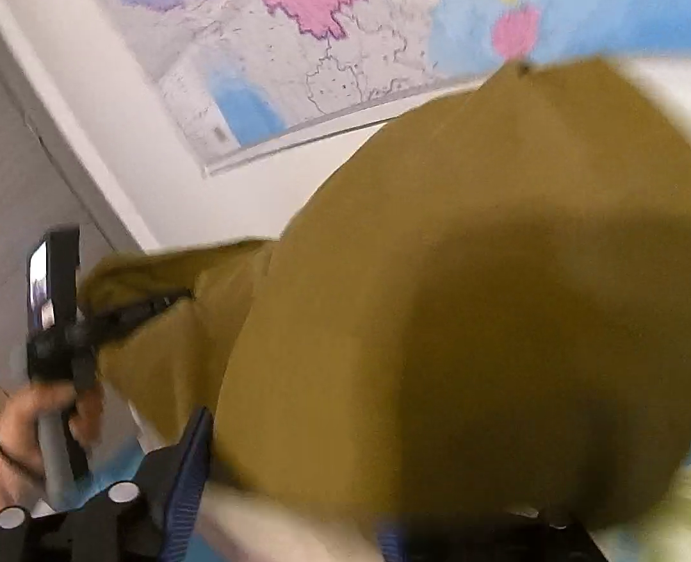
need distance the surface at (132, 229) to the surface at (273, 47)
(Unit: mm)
Straight line: 1045 mm.
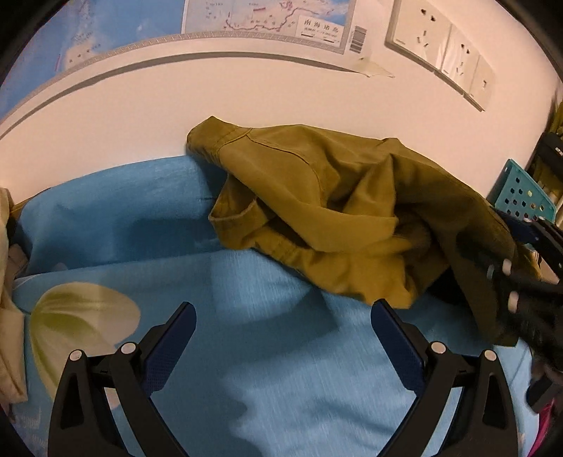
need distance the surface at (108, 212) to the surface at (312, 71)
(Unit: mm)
Straight line: 210 mm.
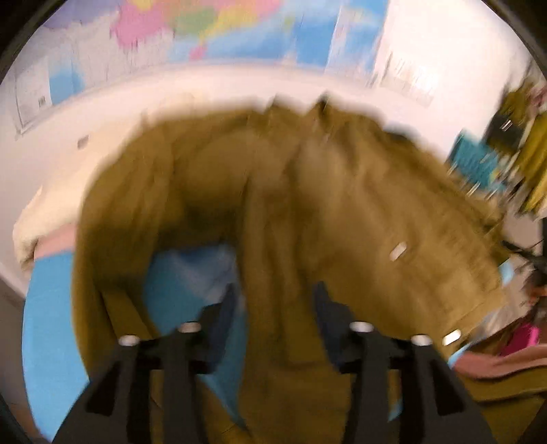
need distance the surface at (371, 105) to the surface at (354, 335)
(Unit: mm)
Straight line: 551 mm.
